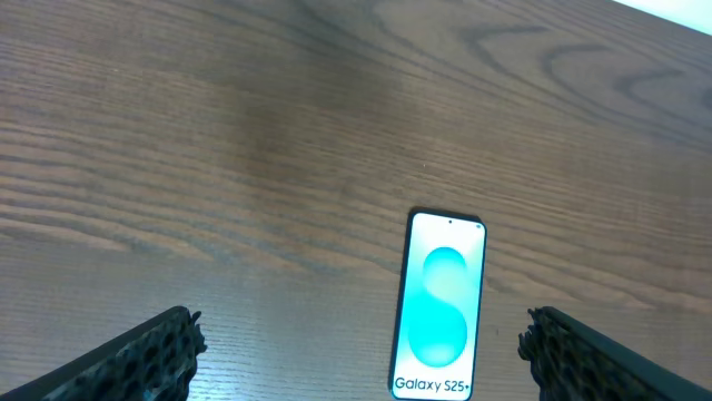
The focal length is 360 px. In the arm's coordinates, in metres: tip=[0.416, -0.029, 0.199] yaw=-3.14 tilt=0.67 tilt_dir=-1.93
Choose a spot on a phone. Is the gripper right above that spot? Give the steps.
Phone: at (434, 354)
Going straight down, the gripper lands at: (287, 281)
Gap right in the picture ~ 0.124 m
Gap up in the picture ~ -0.060 m
Picture right, in the arm's axes = (cos(yaw), sin(yaw)) = (cos(-3.14), sin(-3.14)) = (-1.000, -0.002)
Picture up, in the arm's axes = (-sin(yaw), cos(yaw)) = (0.002, -1.000)
Move = gap right * picture right + gap up * picture up = 0.124 * (-1.000, -0.002) + (-0.060) * (0.002, -1.000) = (-0.124, 0.060) m
Goal = tip + move = (0.416, -0.029) + (-0.124, 0.060) = (0.292, 0.031) m
Length of the move = sqrt((-0.124)**2 + 0.060**2) = 0.138 m
Lined up (within 0.02 m)? 0.138 >= 0.02, so no
